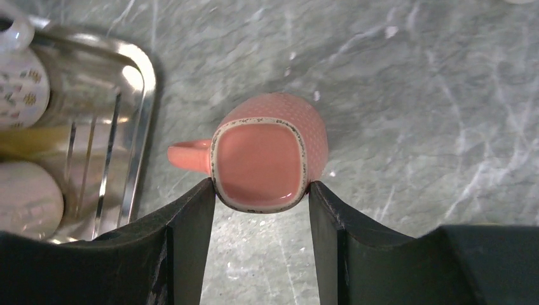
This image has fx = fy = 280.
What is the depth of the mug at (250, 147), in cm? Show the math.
Actual size ≈ 5.8 cm
Endpoints: (229, 113), (287, 208)
Apparent size = √((287 − 229)² + (208 − 113)²) = 111 px
Distance from the camera = focal length × actual size / apparent size = 280 × 5.8 / 111 = 14.6 cm
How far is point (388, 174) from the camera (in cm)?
22.9
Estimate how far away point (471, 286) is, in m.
0.03
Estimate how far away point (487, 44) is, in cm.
20.3
